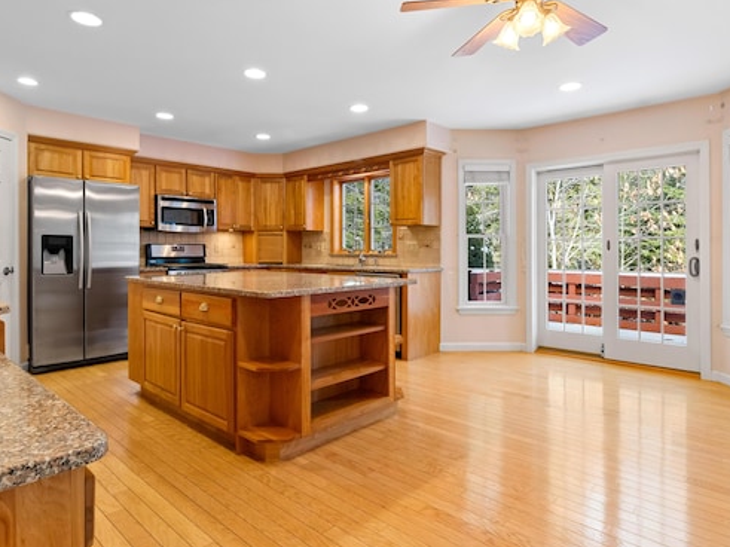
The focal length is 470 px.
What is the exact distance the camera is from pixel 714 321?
13.9 ft

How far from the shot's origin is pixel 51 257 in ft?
14.3

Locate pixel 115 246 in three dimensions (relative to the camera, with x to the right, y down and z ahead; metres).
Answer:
(-2.53, -0.28, 4.73)

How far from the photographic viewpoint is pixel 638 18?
2.83 m

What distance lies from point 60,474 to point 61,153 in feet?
16.1

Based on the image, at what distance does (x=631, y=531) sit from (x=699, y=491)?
58cm

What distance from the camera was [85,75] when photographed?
3614 mm

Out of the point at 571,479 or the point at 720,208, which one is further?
the point at 720,208

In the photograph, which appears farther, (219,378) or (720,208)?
(720,208)

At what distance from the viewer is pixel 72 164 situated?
15.2 ft

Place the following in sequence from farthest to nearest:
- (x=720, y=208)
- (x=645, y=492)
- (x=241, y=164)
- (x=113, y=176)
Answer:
(x=241, y=164)
(x=113, y=176)
(x=720, y=208)
(x=645, y=492)

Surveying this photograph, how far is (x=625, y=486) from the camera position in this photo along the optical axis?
230 centimetres

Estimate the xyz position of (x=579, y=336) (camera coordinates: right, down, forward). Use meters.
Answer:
(2.30, 0.68, 5.17)

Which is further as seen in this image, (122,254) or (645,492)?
(122,254)

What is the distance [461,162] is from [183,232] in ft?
11.6

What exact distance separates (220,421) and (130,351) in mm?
1419

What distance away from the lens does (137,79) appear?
373 cm

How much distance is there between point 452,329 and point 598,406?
2.04m

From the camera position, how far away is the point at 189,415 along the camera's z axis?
301 cm

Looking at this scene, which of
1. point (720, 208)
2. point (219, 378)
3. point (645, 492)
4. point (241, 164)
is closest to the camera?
point (645, 492)

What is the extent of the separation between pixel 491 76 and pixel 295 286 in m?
2.38

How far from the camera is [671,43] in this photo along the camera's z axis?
3180 mm

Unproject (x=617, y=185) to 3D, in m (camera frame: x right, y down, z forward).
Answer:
(2.51, -0.88, 4.75)
